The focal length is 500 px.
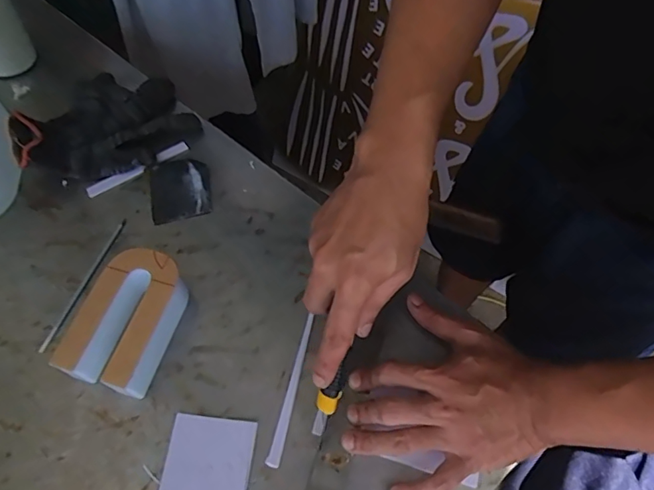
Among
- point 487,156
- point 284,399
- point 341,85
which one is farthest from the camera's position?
point 341,85

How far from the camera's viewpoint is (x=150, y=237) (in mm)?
484

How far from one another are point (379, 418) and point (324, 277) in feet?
0.375

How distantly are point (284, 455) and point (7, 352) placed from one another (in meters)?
0.255

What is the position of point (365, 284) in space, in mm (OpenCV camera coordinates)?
(26, 27, 331)

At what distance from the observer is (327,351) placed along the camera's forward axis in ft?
1.157

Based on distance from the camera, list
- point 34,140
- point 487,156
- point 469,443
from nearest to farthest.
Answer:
point 469,443 < point 34,140 < point 487,156

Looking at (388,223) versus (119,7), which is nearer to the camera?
(388,223)

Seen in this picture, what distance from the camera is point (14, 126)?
1.634 ft

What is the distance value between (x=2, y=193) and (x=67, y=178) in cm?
6.0

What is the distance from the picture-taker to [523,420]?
36.7 cm

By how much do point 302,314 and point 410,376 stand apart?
0.115 meters

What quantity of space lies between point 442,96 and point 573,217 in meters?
0.237

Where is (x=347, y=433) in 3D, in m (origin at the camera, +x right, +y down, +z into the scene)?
(0.017, 0.147, 0.389)

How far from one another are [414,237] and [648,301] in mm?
312

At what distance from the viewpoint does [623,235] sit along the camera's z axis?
442 millimetres

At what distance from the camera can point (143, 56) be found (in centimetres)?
71.3

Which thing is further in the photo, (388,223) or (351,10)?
(351,10)

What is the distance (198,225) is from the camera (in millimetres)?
491

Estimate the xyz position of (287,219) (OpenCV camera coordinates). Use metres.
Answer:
(-0.039, -0.025, 0.493)

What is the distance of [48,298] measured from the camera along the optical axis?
455 millimetres

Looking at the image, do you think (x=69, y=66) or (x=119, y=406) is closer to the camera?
(x=119, y=406)

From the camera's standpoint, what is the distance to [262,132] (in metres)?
1.284
